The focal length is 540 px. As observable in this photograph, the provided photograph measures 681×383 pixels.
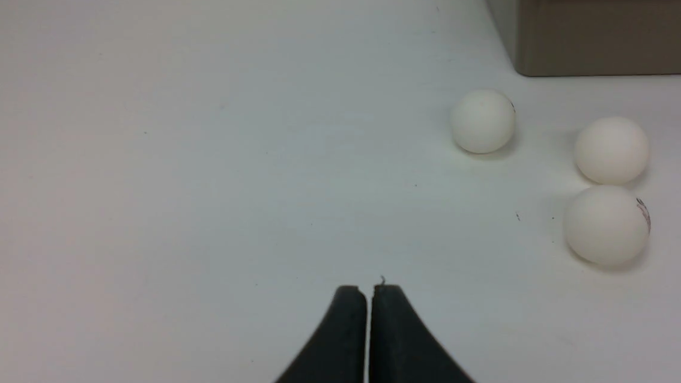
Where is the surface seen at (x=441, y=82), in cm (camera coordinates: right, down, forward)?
(7.3, -8.0, 39.4)

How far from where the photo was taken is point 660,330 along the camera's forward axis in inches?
9.93

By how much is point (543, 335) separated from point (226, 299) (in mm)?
151

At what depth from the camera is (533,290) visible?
26.8 cm

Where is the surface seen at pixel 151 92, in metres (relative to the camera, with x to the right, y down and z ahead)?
(-0.134, -0.070, 0.390)

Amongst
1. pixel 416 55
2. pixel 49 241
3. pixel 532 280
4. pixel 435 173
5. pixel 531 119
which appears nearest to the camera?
pixel 532 280

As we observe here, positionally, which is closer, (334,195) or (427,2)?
(334,195)

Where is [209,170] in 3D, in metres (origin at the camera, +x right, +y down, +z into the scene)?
(-0.079, -0.013, 0.333)

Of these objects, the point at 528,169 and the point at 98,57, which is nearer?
the point at 528,169

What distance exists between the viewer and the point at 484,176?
32.5cm

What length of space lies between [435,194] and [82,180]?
0.208m

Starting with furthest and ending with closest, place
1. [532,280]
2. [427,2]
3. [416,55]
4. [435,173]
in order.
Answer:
[427,2]
[416,55]
[435,173]
[532,280]

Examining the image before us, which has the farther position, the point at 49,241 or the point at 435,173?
the point at 435,173

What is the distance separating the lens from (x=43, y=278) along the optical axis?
27.7cm

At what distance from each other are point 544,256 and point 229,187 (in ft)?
0.592

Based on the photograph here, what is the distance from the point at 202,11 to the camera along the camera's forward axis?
1.552 ft

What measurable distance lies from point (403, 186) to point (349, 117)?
73 millimetres

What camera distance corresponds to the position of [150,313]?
262mm

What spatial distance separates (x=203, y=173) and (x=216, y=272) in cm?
7.6

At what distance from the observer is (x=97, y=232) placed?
0.977 ft

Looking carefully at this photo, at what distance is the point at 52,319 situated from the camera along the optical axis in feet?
0.855

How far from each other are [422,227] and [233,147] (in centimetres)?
13.2

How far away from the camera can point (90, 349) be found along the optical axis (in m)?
0.249
